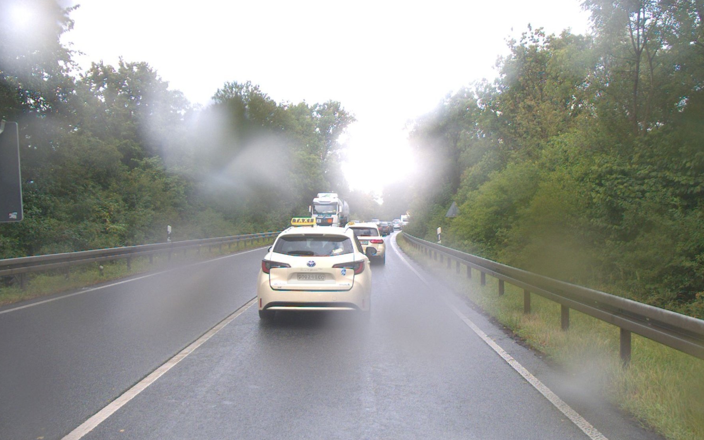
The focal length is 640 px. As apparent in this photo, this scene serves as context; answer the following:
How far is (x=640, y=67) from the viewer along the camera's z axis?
16.0 meters

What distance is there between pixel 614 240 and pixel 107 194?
735 inches

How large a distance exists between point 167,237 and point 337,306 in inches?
777

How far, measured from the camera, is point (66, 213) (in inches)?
861

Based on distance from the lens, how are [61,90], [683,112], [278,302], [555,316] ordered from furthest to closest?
[61,90], [683,112], [555,316], [278,302]

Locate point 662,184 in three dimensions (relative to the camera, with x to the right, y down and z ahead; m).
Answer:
(6.56, -0.72, 13.47)

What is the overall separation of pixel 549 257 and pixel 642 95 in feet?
15.8

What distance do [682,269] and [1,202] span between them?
13.8 metres

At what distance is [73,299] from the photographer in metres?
12.3

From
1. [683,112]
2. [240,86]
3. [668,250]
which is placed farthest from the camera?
[240,86]

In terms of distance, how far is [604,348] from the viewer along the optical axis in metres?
7.43

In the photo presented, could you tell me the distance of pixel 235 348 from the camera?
7810mm

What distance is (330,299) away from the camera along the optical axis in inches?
353

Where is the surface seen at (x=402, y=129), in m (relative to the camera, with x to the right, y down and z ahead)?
(4.06, -6.86, 50.96)

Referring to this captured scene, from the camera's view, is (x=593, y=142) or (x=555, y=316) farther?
(x=593, y=142)

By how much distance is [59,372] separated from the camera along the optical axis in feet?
21.2

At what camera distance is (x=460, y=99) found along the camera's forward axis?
4864cm

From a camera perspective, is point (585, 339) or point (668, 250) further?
point (668, 250)

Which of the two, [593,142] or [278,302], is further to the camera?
[593,142]

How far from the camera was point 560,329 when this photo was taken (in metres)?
8.54

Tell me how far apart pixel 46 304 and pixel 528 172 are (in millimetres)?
16784

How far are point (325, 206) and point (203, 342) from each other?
5216 cm

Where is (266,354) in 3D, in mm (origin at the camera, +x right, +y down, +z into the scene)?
(-992, 1489, 7427)
